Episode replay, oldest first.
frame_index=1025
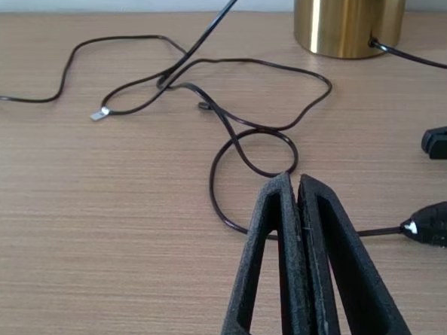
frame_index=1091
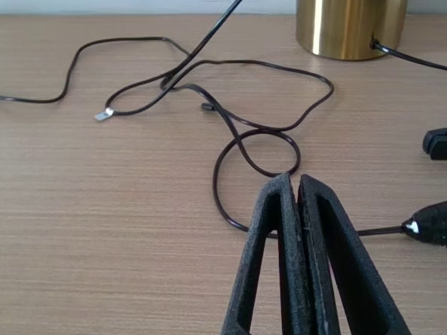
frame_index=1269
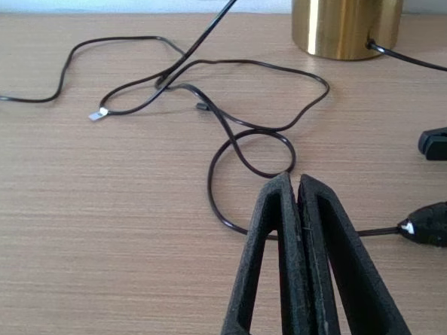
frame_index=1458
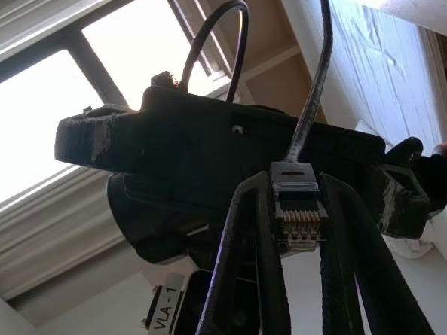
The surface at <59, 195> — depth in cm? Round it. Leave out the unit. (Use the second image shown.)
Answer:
40
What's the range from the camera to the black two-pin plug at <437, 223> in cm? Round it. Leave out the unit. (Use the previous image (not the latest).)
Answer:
33
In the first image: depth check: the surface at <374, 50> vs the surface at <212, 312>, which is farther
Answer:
surface at <374, 50>
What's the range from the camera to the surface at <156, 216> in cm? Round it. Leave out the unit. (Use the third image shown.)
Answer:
38
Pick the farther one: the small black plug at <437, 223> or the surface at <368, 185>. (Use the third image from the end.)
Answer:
surface at <368, 185>
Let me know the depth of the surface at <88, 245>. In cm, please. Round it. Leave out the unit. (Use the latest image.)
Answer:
298
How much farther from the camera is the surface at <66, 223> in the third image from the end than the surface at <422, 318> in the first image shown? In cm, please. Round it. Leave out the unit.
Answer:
8
